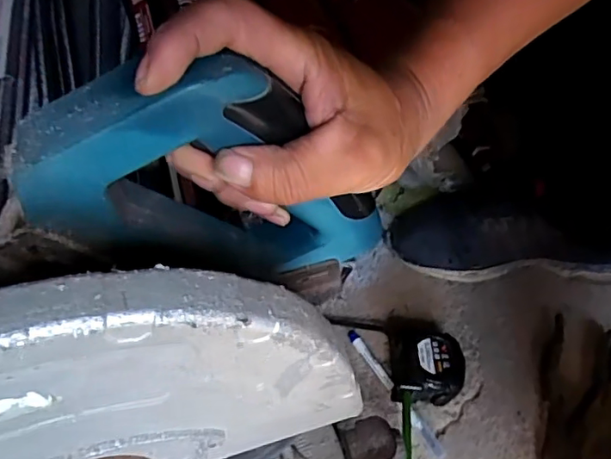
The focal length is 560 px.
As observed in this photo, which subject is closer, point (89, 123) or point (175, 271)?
point (175, 271)

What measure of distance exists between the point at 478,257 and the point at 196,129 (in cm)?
45.2

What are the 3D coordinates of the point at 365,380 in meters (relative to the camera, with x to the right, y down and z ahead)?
(0.059, 0.149, 0.555)

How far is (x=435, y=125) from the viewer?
30.0cm

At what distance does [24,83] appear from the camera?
73.4 cm

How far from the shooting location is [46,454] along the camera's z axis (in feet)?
0.798

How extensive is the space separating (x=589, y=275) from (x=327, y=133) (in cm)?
50.7

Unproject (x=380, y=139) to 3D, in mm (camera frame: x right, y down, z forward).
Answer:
(35, -41, 256)

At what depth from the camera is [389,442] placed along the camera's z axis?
0.407 m

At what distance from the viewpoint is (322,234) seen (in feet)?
1.074

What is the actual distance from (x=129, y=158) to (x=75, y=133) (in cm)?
2.3

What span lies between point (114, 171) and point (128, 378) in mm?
87

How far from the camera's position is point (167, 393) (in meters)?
0.234

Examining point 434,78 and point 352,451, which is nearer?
point 434,78

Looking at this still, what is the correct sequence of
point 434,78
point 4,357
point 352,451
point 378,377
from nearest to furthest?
1. point 4,357
2. point 434,78
3. point 352,451
4. point 378,377

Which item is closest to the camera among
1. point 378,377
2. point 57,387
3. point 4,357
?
point 4,357

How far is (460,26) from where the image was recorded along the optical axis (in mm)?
294

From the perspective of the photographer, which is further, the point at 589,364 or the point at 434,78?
the point at 589,364

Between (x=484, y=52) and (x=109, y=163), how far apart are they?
202mm

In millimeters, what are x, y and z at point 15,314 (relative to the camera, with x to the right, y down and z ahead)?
(-93, 27, 181)

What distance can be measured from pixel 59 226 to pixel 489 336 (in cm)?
46.9

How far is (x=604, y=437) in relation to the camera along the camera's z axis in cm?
50.4

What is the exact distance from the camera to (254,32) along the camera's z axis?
231 millimetres
